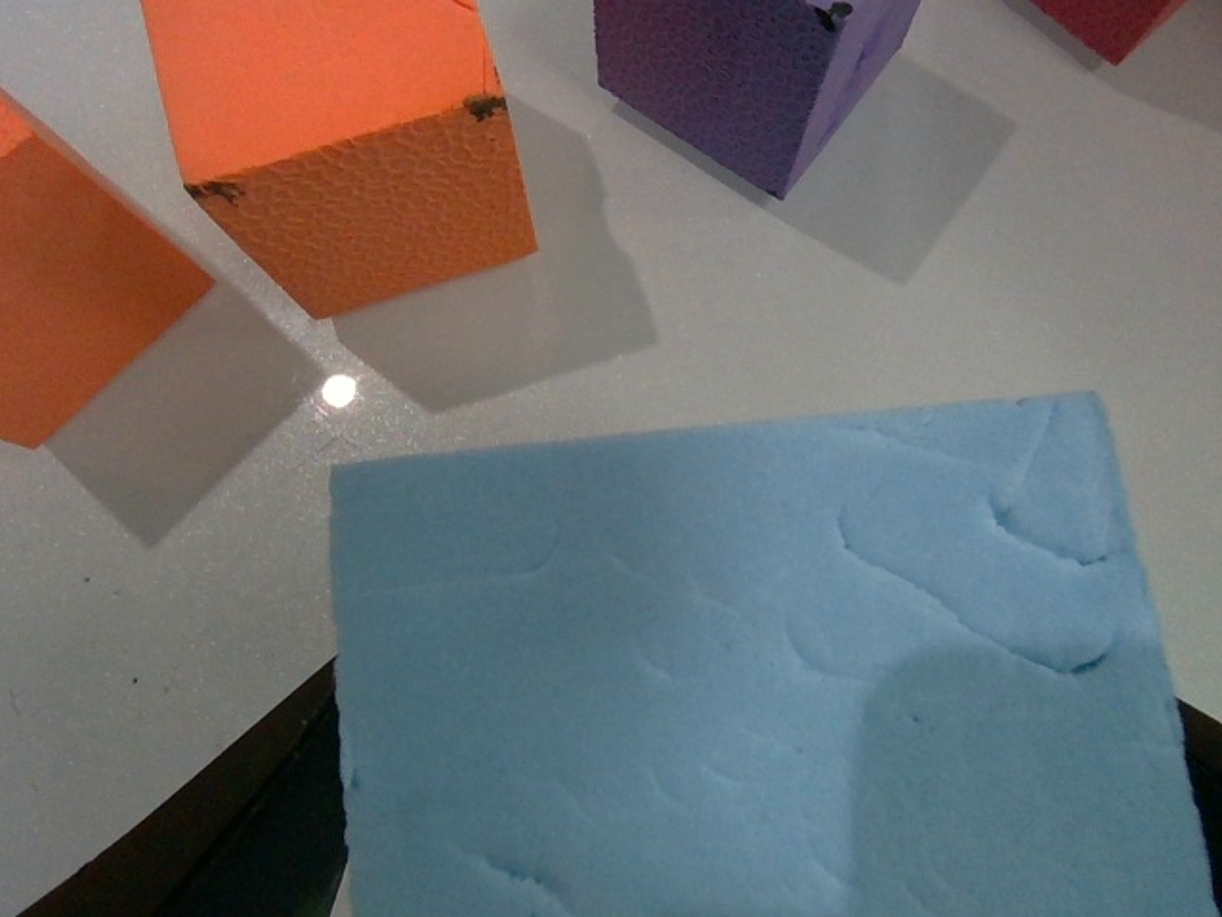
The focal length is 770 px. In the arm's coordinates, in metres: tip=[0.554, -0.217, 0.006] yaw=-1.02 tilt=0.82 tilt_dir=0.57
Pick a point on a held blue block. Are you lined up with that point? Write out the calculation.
Held blue block: pixel (747, 648)
Spot straight below the gripper: (676, 630)
Gap right in the image: about 0.003 m
Gap up in the image: about -0.005 m
Image right, in the arm's axes = (cos(yaw), sin(yaw)) = (cos(-1.02), sin(-1.02)) = (0.523, -0.852)
Image up, in the arm's axes = (-sin(yaw), cos(yaw)) = (0.852, 0.523)
Move = gap right * image right + gap up * image up = 0.003 * (0.523, -0.852) + (-0.005) * (0.852, 0.523) = (-0.003, -0.005) m
Target = tip + move = (0.554, -0.217) + (-0.003, -0.005) = (0.551, -0.222) m
Distance to move = sqrt((-0.003)^2 + (-0.005)^2) = 0.006 m
Lined up (within 0.02 m)? 0.006 < 0.02, so yes
